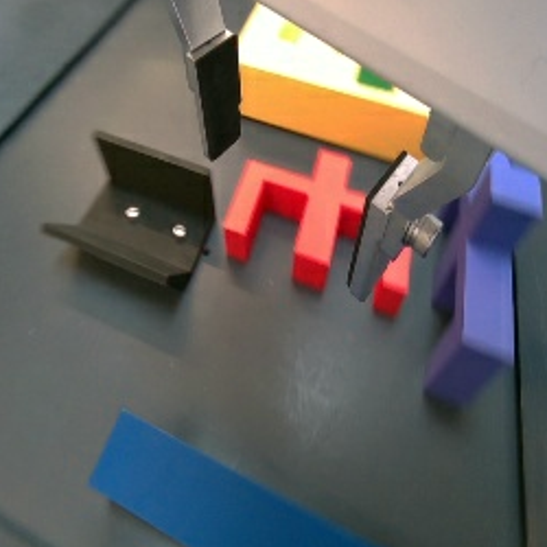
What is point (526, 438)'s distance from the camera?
244 mm

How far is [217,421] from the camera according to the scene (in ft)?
0.832

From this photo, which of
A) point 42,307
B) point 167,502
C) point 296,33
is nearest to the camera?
point 167,502

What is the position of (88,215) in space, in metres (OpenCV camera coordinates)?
(-0.179, -0.042, 0.326)

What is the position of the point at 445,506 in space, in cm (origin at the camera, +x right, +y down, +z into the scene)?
(11.7, 12.0, 23.3)

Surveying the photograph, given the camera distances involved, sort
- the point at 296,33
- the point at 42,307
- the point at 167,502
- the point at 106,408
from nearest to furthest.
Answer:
the point at 167,502
the point at 106,408
the point at 42,307
the point at 296,33

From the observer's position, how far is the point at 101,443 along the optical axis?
24.4cm

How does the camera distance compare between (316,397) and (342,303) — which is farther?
(342,303)

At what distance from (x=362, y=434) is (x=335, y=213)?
13.9 centimetres

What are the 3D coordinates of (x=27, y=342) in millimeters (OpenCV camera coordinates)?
(-203, 43, 276)

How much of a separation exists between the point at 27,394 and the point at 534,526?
0.363m

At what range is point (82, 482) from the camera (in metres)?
0.233

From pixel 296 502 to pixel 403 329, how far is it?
0.137 meters

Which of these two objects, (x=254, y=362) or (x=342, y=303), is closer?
(x=254, y=362)

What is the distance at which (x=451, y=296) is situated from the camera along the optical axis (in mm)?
286

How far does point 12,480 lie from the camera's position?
0.762 ft

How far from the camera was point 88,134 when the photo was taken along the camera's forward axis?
1.267ft

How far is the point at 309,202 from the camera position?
0.308 metres

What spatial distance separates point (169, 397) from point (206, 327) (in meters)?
0.051

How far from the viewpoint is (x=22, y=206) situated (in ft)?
1.107

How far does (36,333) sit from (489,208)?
1.151 ft

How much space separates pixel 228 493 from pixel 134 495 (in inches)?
2.18

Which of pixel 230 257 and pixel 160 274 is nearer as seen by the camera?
pixel 160 274
